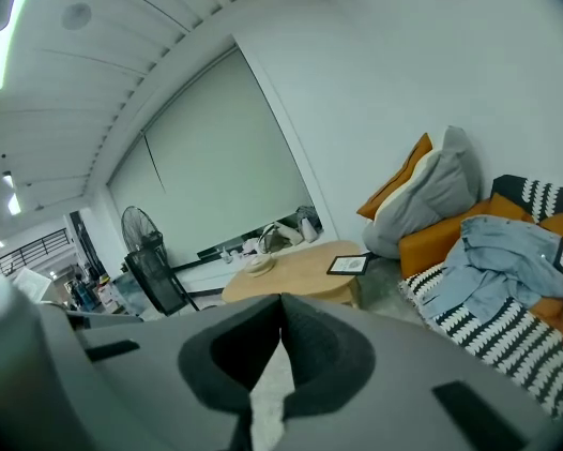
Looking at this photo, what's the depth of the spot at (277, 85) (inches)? 41.7 inches, roughly.
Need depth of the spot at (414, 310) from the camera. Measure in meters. 0.764 meters, roughly.
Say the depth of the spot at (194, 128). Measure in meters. Its depth is about 1.540 meters.
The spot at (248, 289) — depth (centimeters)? Maybe 101.1 centimeters.
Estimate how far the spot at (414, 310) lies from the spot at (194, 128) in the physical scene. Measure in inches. Roughly 101.3 inches in a straight line.
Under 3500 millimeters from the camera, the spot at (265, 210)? Yes.
